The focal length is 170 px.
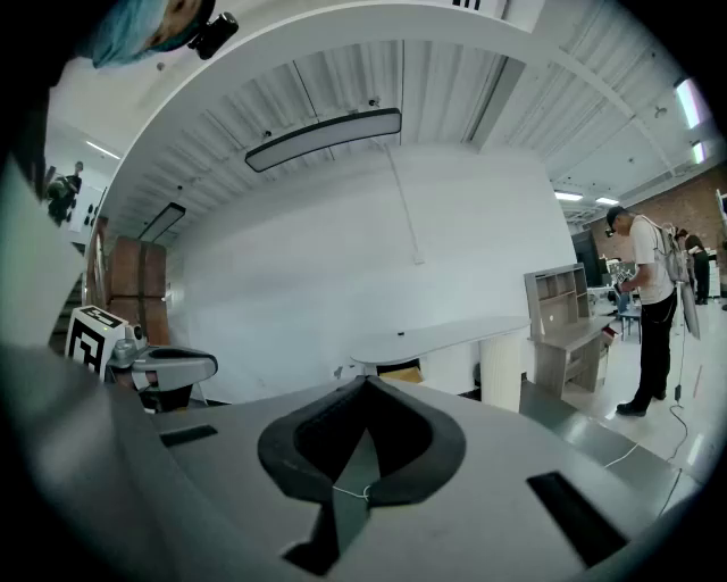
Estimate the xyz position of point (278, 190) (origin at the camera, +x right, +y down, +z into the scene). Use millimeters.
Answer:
(-971, -1119, 1643)

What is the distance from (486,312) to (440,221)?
91.0cm

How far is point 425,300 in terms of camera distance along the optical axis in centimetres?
139.0

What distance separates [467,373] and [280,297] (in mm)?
1861

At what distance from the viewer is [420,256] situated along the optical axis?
1403 mm

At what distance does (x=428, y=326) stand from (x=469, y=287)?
1.641 feet

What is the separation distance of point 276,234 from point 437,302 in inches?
66.05

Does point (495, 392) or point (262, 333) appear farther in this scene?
point (262, 333)

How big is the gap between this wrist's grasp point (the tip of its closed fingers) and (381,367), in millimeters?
937

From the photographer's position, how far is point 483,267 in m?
1.348

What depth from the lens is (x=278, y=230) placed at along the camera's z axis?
1.598 meters

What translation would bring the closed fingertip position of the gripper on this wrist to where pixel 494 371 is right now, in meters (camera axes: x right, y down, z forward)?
(0.849, 0.475, 0.797)

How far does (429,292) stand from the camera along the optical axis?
1390 mm

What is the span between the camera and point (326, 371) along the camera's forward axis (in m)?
1.448

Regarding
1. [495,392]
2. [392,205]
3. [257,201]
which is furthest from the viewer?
[257,201]

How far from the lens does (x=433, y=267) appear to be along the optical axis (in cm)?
140.0

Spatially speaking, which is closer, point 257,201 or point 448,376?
point 448,376

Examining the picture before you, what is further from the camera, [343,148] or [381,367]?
[343,148]

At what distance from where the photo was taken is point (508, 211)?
1.348 meters

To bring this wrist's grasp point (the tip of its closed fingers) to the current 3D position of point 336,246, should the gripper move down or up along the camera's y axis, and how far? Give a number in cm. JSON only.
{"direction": "up", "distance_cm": 45.3}

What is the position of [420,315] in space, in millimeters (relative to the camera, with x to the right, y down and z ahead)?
(461, 210, 1386)

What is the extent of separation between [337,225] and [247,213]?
118.0 centimetres

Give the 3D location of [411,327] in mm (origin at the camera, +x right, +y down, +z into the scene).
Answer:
(385, 315, 1387)

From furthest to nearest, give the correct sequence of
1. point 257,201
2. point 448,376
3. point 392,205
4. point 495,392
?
point 257,201
point 392,205
point 448,376
point 495,392

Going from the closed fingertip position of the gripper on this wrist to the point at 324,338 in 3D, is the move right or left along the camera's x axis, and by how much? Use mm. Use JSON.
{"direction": "left", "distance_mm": 360}

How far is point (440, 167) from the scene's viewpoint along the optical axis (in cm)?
145.4

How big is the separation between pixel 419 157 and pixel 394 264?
121.0 cm
